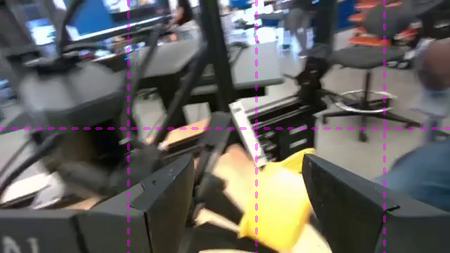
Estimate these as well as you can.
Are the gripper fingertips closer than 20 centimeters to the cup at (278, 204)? yep
